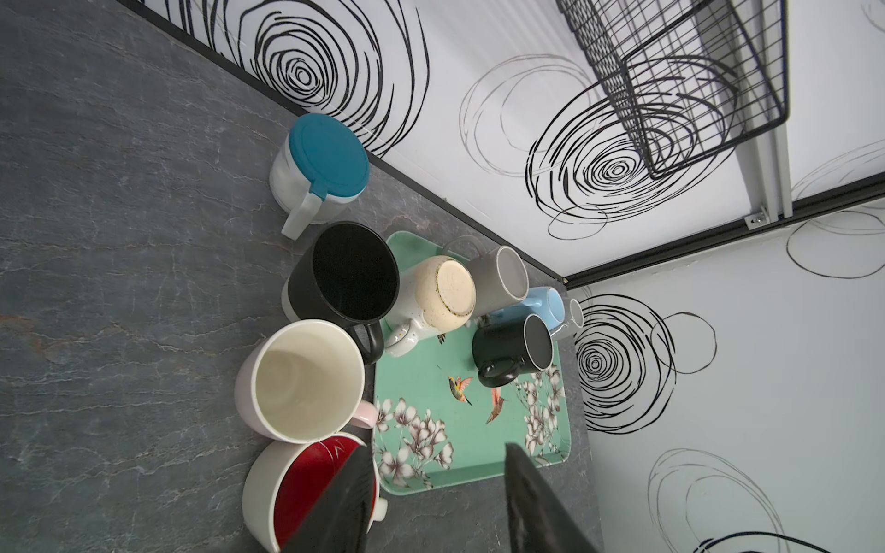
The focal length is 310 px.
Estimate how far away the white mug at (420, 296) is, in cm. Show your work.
Actual span ≈ 7.9 cm
Endpoints: (407, 270), (438, 334)
Apparent span = √((438 - 407)² + (334 - 270)²) = 71 px
Depth = focal length · actual span / apparent span = 310 · 7.9 / 71 = 34.5 cm
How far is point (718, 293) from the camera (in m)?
0.65
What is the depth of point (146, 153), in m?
0.28
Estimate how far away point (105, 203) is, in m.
0.25
